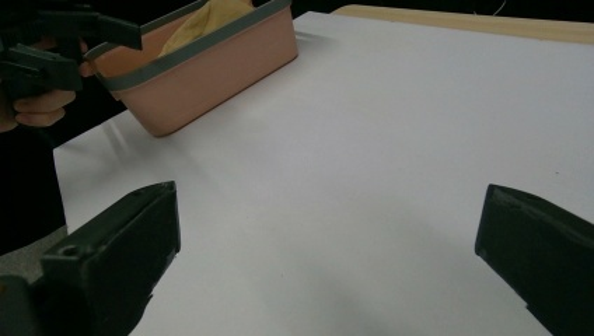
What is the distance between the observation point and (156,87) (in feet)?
1.135

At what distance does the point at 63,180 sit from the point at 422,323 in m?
0.414

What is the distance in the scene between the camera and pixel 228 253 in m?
0.233

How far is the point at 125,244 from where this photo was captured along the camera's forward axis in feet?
0.214

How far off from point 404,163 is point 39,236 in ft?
4.468

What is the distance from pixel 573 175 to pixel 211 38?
0.363 meters

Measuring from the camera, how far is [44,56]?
0.692 ft

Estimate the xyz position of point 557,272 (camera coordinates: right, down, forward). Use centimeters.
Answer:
(5.5, 2.2, 6.4)

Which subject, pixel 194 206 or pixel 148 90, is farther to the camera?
pixel 148 90

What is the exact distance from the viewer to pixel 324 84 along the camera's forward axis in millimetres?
380

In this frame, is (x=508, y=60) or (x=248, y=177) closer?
(x=248, y=177)

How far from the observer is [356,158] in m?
0.272

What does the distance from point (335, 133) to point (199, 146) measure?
15.9cm

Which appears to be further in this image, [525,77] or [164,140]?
[164,140]

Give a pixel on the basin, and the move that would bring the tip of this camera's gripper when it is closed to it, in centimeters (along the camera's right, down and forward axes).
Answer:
(211, 66), offset (-11.5, -13.2, 26.3)

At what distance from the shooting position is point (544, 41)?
324 millimetres

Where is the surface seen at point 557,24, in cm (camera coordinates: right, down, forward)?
(32.6, -17.9, 37.9)

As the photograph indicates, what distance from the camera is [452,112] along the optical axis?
0.282 m

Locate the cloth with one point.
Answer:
[199, 17]
